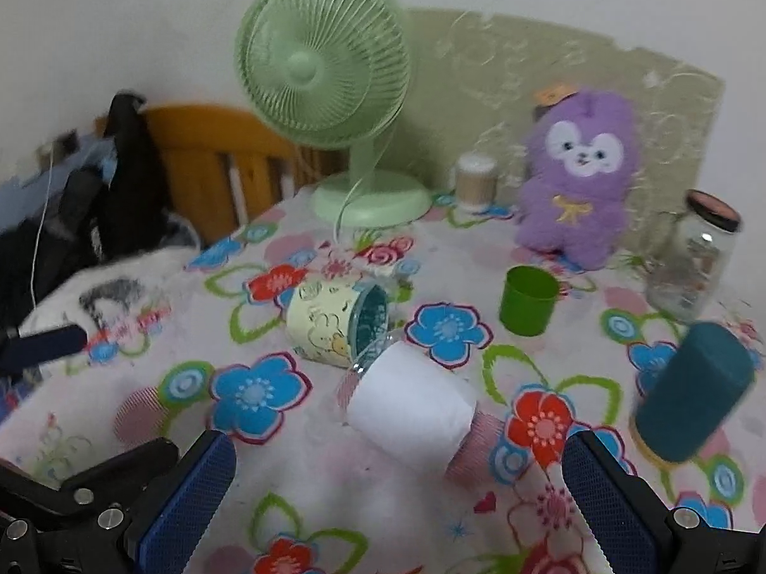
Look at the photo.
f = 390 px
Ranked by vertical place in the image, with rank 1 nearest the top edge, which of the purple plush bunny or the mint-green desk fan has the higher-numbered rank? the purple plush bunny
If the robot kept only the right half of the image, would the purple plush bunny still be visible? yes
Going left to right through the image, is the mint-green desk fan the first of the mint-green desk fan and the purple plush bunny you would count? yes
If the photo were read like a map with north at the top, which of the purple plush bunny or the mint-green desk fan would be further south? the purple plush bunny
